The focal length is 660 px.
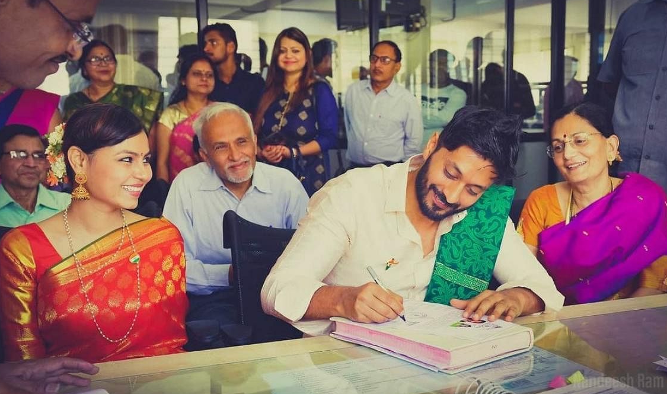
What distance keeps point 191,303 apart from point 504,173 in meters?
1.22

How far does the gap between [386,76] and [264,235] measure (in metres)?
2.73

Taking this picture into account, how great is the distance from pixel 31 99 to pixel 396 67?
244 centimetres

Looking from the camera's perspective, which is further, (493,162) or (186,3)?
(186,3)

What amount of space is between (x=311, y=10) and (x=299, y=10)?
0.12 metres

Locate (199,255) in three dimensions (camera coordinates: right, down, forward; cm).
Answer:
(-52, 23, 259)

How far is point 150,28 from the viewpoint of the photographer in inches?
213

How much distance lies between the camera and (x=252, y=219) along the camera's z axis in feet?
8.86

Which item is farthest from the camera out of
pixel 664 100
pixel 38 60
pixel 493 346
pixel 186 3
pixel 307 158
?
pixel 186 3

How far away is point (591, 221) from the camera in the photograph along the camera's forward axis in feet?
7.60

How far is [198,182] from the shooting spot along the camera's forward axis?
2.69 metres

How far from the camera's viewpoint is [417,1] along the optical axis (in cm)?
614

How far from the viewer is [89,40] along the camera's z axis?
1.18 meters

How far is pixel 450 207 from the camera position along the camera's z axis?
1.88m

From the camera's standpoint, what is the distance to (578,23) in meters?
6.49

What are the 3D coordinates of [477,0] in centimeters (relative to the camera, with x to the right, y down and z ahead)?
(140, -191, 643)

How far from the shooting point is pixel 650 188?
2.36 metres

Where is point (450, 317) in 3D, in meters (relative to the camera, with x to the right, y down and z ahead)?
(0.26, 0.27, 1.49)

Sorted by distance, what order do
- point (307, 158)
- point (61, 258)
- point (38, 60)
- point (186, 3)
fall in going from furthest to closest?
point (186, 3) > point (307, 158) > point (61, 258) > point (38, 60)

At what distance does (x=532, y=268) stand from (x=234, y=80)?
8.67ft

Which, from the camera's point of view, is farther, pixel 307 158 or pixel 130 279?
pixel 307 158

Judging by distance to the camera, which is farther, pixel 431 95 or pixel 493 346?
pixel 431 95

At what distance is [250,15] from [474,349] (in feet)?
15.5
